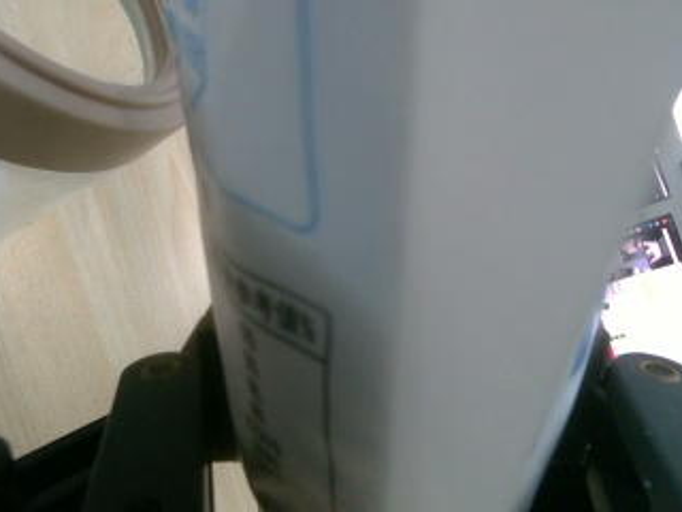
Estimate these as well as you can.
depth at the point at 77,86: 7cm
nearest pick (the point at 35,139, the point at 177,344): the point at 35,139
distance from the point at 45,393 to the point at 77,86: 11cm
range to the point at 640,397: 6cm
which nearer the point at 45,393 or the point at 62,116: the point at 62,116
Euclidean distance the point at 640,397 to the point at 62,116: 9cm
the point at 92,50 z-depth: 21cm
